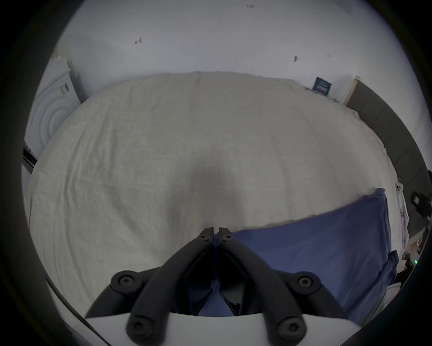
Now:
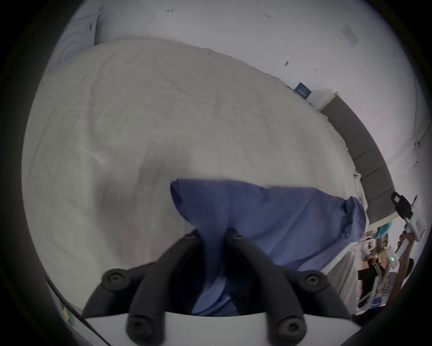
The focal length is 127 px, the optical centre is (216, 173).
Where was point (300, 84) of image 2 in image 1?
[317, 78]
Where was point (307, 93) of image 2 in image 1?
[327, 87]
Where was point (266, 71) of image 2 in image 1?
[275, 75]
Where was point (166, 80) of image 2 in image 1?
[125, 221]
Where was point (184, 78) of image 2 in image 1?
[149, 200]
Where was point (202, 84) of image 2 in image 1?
[179, 210]
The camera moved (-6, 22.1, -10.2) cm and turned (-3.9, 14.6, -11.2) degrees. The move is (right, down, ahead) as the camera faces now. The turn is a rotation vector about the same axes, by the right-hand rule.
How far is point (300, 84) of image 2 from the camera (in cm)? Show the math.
Same point in image 1: (317, 78)
Lens distortion: too large to triangulate
Depth by eye ≈ 80.2 cm
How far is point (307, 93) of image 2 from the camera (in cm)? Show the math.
Same point in image 1: (327, 87)
Lens distortion: too large to triangulate
Depth by eye ≈ 86.6 cm
